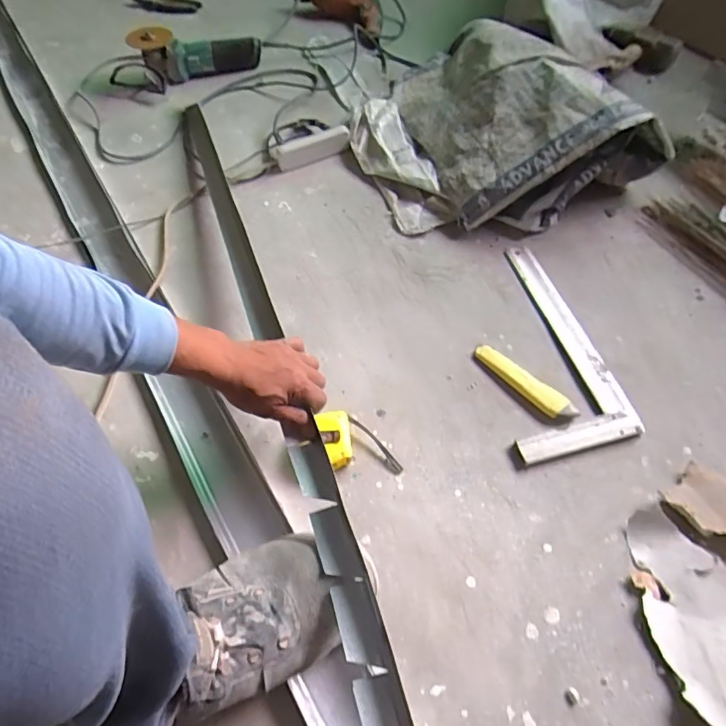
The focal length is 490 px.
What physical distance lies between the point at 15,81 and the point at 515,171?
1227mm

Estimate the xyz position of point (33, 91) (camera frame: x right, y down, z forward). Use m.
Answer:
(-0.788, -0.647, 1.179)

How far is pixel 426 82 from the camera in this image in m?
1.025

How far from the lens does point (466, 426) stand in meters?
0.651

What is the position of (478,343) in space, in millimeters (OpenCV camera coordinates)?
(169, -28, 726)

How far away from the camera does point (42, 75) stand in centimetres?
120.3

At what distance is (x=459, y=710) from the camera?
0.486 metres

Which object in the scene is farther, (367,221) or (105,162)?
(105,162)

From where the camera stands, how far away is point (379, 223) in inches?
34.35

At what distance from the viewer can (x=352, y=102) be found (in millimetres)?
1086

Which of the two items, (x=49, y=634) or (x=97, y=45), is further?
(x=97, y=45)

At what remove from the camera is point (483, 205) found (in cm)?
82.7

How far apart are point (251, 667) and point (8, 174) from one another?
3.529ft

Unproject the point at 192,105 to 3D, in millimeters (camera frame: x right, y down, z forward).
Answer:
(-367, -553, 1067)

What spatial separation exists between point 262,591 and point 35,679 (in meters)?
0.310

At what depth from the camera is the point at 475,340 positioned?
2.385 ft

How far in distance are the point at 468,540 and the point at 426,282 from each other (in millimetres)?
402

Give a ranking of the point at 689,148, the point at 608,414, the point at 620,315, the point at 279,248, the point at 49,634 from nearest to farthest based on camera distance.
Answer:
the point at 49,634, the point at 608,414, the point at 620,315, the point at 279,248, the point at 689,148

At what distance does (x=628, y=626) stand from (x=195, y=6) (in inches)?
64.43

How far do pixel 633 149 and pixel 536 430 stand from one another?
523 mm

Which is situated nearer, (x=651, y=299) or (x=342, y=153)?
(x=651, y=299)

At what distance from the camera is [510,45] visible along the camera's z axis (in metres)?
0.913

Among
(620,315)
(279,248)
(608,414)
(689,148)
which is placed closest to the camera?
(608,414)
